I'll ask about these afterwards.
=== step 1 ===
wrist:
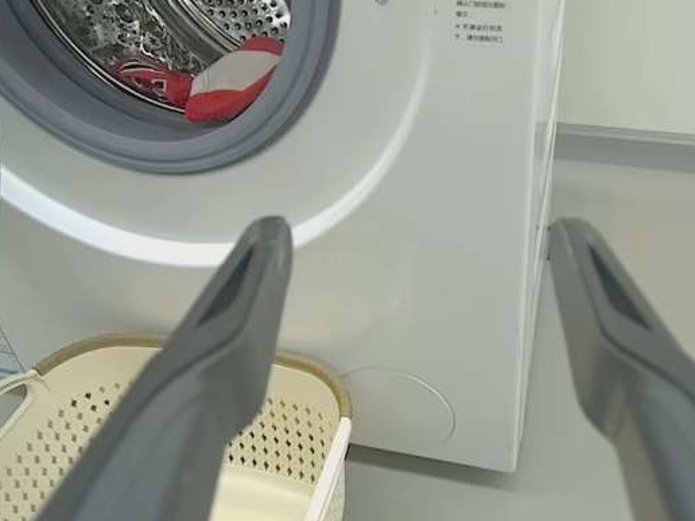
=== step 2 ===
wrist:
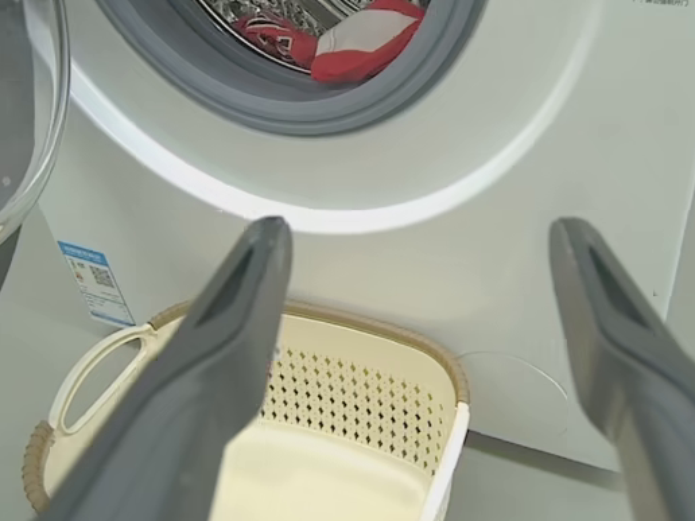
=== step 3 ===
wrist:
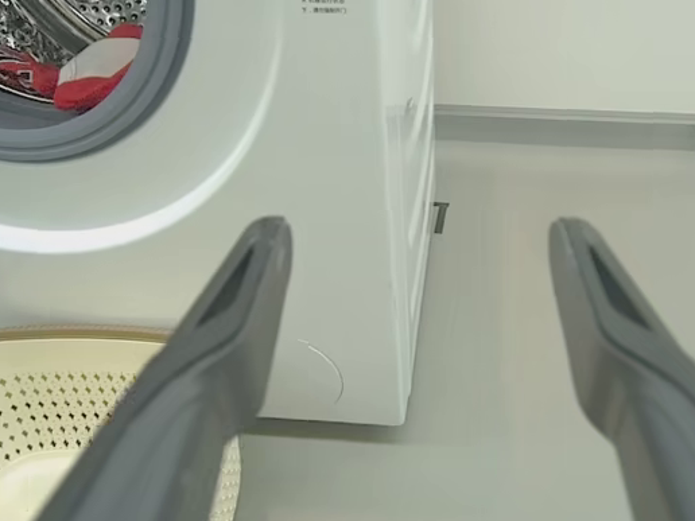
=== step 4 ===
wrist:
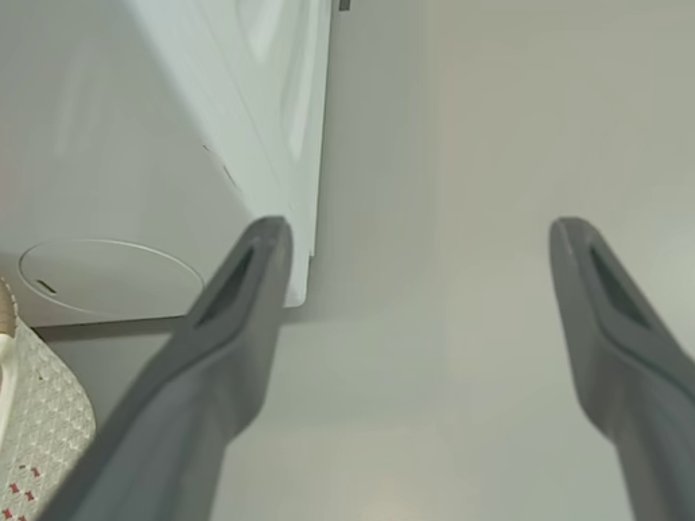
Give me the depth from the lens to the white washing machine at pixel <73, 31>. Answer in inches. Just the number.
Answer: 10.6
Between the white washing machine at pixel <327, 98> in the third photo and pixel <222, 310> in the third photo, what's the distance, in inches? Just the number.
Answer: 14.6
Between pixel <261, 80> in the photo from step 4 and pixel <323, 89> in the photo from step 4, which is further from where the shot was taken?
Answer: pixel <323, 89> in the photo from step 4
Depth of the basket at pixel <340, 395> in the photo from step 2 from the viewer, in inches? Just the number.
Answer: 23.6
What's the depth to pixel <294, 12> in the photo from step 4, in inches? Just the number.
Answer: 20.4
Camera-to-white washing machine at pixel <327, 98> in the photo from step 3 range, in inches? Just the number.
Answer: 17.5
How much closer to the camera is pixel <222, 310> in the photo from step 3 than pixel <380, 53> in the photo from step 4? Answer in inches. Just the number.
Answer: 22.1
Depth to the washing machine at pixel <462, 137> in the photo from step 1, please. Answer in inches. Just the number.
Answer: 16.2
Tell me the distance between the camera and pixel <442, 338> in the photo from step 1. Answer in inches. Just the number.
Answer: 20.4
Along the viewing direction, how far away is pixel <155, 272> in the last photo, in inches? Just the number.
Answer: 16.8
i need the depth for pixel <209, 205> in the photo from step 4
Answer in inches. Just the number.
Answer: 14.5
